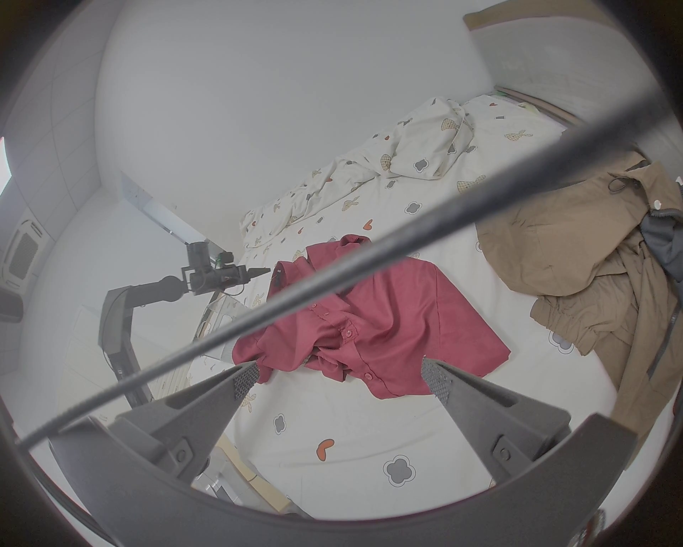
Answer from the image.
Operator: depth from camera for point (394, 342)
Robot: About 0.280 m.
Operator: Camera-wise, point (203, 376) or point (428, 129), which is closer?
Robot: Point (428, 129).
Operator: Depth reading at point (285, 279)?
Robot: About 0.572 m.
Operator: Depth estimate for point (385, 330), please.
Robot: About 0.288 m.
